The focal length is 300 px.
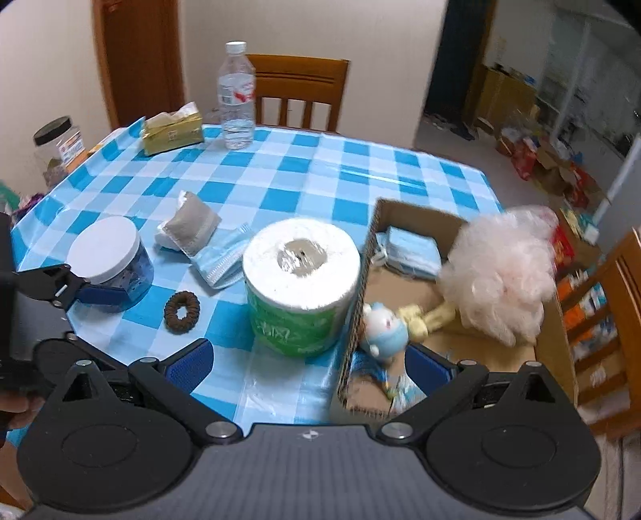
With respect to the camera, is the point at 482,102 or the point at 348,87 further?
the point at 482,102

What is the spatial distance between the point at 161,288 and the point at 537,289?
0.422 meters

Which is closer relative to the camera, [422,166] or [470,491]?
[470,491]

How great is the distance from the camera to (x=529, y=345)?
0.969 ft

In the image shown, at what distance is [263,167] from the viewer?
517 mm

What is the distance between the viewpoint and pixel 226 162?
1.713 ft

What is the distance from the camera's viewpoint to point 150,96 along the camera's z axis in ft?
5.641

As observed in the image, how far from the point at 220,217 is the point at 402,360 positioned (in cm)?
31.5

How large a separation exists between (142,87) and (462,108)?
3647 millimetres

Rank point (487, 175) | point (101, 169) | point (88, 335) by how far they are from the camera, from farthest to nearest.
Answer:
point (487, 175) → point (101, 169) → point (88, 335)

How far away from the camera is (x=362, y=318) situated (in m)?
0.268

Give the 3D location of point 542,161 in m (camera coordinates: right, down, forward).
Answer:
(2.275, -1.122, 2.107)

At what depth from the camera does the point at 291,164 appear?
52.6 centimetres

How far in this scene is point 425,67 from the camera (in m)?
1.530

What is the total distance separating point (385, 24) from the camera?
1.350 metres

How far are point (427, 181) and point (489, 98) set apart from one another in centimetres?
335.2

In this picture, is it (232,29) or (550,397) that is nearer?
(550,397)

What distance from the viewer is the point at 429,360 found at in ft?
0.349

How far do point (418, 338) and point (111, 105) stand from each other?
5.822ft

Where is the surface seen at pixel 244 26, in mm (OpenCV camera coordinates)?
(-449, -1680, 1448)

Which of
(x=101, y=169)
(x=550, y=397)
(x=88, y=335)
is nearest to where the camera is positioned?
(x=550, y=397)

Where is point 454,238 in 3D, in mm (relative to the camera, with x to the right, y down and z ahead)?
(189, -48, 357)

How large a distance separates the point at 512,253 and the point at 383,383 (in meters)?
0.182
